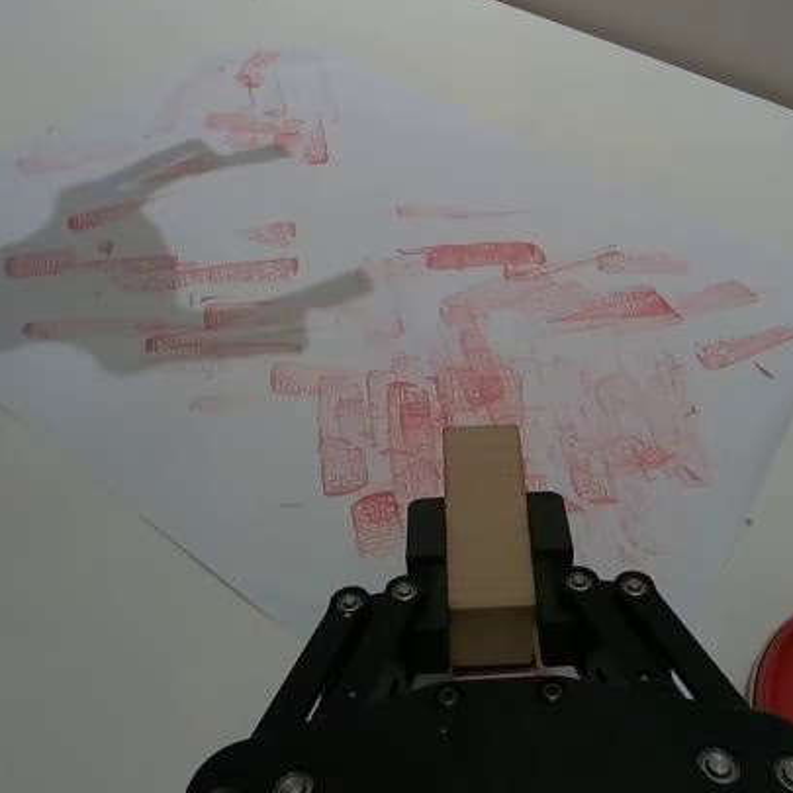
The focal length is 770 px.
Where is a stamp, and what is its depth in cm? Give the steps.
Position in the image: (486, 510)
Endpoints: (444, 550), (530, 547)
Span in pixels = sqrt((530 - 444)**2 + (550 - 547)**2) = 86 px
True span ~ 1.7 cm
Depth = focal length * true span / span in pixels = 770 * 1.7 / 86 = 15.2 cm
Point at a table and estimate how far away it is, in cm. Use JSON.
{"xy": [40, 539], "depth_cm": 18.9}
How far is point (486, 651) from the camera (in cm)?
14.8
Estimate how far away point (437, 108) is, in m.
0.336
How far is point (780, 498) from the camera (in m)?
0.210
